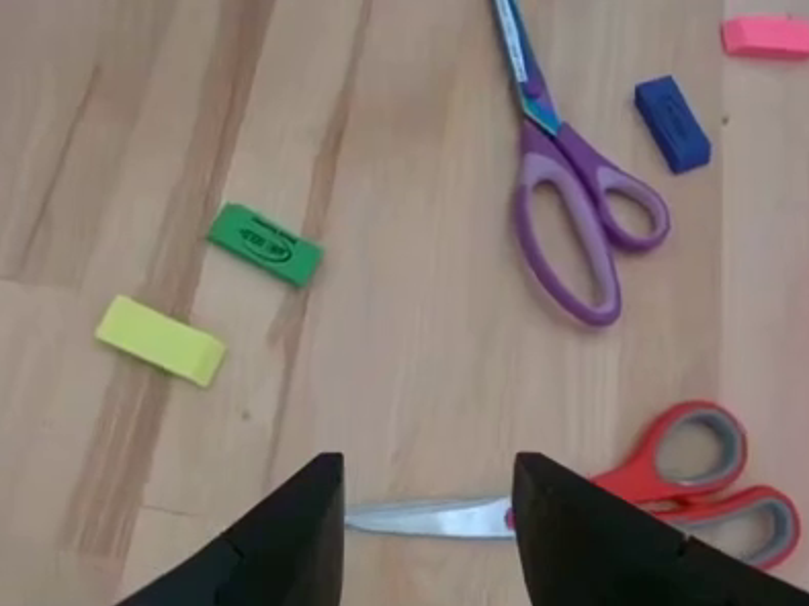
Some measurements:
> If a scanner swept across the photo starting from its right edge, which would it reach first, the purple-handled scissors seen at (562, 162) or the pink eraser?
the pink eraser
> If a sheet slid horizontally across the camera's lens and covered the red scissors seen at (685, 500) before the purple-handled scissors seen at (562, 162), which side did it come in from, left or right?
right
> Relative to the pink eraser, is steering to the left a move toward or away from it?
away from
